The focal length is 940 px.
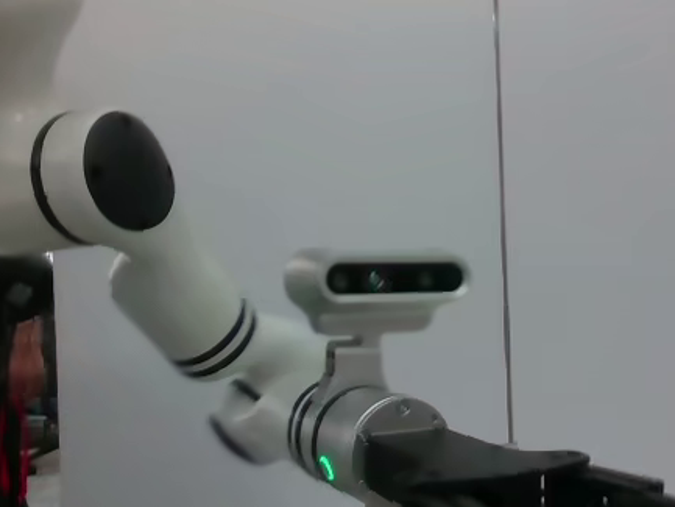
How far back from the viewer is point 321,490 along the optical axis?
2.725 feet

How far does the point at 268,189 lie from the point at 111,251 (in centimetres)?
14.7

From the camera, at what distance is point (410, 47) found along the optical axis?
0.83m

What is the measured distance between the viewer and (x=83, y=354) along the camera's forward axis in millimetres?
834

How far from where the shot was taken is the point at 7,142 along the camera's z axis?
18.83 inches

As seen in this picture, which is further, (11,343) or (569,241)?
(11,343)

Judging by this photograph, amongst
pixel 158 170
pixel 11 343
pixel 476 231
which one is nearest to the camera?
pixel 158 170

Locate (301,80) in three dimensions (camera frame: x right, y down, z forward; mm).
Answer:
(-31, -151, 829)

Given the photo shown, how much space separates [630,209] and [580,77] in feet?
0.41

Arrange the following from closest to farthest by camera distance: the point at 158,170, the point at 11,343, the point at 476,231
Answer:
1. the point at 158,170
2. the point at 476,231
3. the point at 11,343

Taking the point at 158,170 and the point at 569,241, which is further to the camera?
the point at 569,241

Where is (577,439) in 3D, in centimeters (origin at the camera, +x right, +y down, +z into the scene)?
(21.3, 16.5, 82.8)

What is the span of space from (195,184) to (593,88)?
359 mm

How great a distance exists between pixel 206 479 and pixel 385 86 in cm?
37.9

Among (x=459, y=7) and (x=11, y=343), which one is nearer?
(x=459, y=7)

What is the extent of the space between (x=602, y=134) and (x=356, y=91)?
0.22 metres

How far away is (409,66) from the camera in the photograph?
828 millimetres

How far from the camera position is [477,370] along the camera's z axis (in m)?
0.83

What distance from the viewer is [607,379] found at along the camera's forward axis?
0.83 m

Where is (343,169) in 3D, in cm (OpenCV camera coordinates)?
(0.6, -7.4, 82.8)

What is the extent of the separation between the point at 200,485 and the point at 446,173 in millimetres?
349

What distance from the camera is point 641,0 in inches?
32.61

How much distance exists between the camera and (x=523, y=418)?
0.83 m
